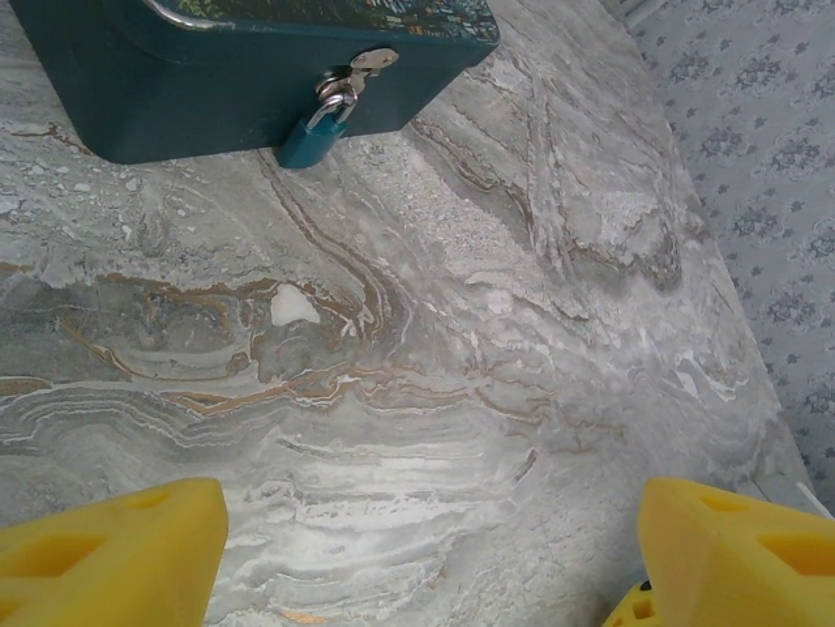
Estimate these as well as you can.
**Turn this photo upside down. Is the padlock located at (316,131) then to the right or left of the gripper?**
right

**Which way should the box located at (197,79) slide to reach the nearer side edge of the photo, left or right?**
left

